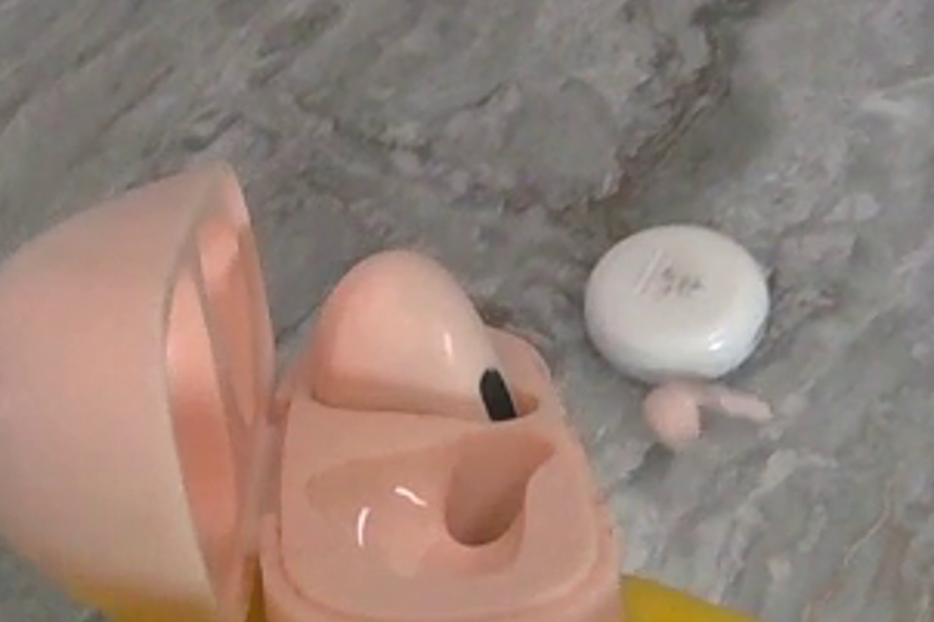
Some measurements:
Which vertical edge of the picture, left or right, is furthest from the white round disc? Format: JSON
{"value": "left"}
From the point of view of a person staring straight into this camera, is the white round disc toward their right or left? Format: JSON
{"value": "left"}
